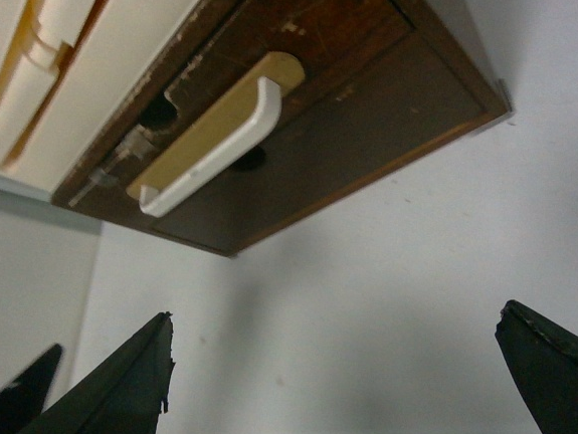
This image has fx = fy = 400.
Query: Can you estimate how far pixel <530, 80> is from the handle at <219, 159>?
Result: 0.236 m
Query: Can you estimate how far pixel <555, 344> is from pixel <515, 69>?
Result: 0.293 m
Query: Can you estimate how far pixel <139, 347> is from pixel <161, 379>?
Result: 0.014 m
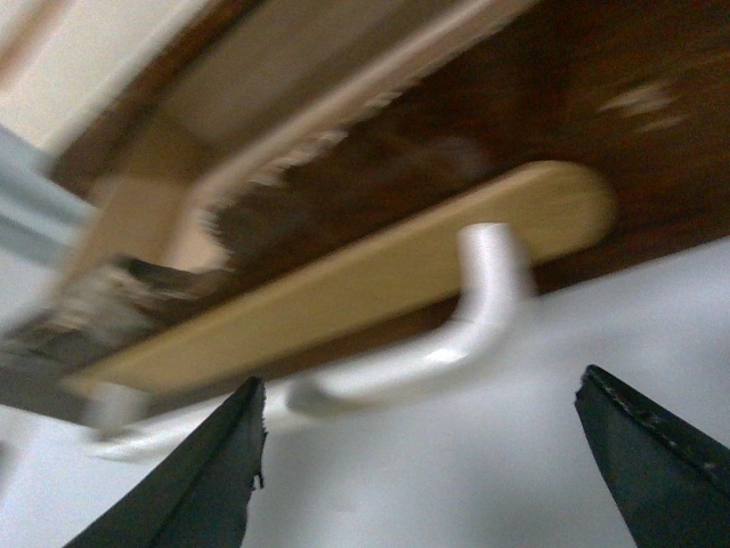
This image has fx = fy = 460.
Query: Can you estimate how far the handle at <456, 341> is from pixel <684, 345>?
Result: 0.173 m
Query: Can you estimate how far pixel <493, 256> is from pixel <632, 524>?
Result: 0.061 m
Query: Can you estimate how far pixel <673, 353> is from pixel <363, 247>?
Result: 0.188 m
